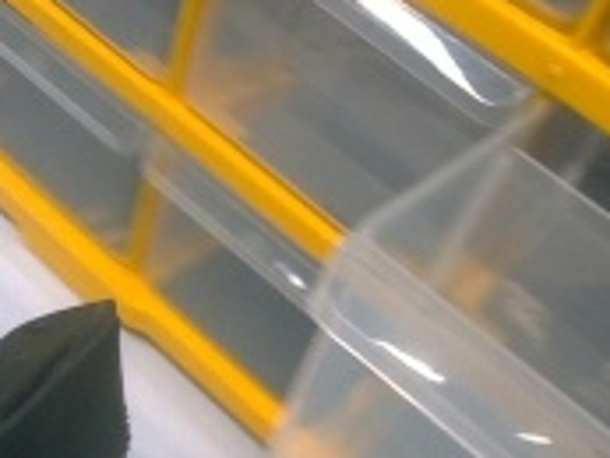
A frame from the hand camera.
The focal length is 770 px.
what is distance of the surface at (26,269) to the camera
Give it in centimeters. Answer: 36.8 cm
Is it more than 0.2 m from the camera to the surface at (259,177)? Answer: yep
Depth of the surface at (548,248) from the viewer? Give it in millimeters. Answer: 215 mm
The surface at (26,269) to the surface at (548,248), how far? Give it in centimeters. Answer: 25.2 cm
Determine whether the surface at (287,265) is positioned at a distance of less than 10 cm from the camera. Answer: nope
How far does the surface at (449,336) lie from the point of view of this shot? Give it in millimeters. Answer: 126 mm
